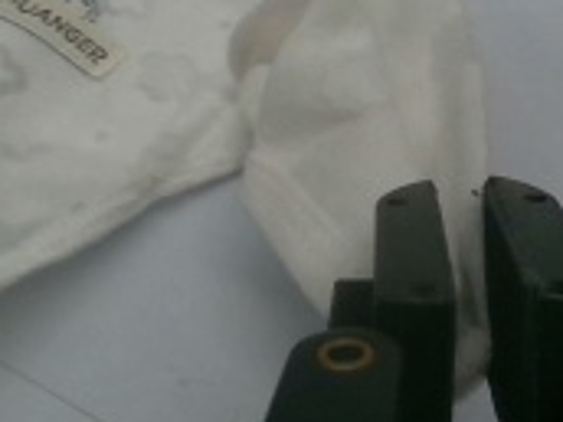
Check which of point (135, 122) and point (531, 407) is farther from the camera.
Point (135, 122), I'd say.

Who's closer to the camera, point (44, 109) or point (417, 155)?
Point (417, 155) is closer.

Point (505, 361) and point (319, 125): which of them is farther from the lens?
Point (319, 125) lies farther out.

What is the distance between the camera and point (538, 1)? In centimetres, please.
It's roughly 18.4 cm from the lens.

how far between point (538, 1) and point (505, 361)
In centimetres, please.
My estimate is 13.3 cm.

I need the actual distance from point (319, 125) to point (531, 407), not the on-screen one. In centimetres, please.
Estimated: 9.2 cm.

